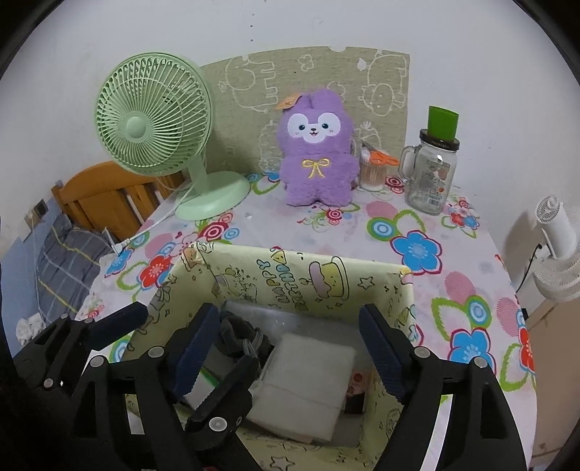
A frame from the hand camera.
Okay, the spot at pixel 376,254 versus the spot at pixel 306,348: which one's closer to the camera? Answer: The spot at pixel 306,348, by the look of it.
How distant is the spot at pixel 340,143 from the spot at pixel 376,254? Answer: Around 193 mm.
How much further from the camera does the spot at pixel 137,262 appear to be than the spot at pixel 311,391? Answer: The spot at pixel 137,262 is 192 mm farther back.
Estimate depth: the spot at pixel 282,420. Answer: 129 mm or so.
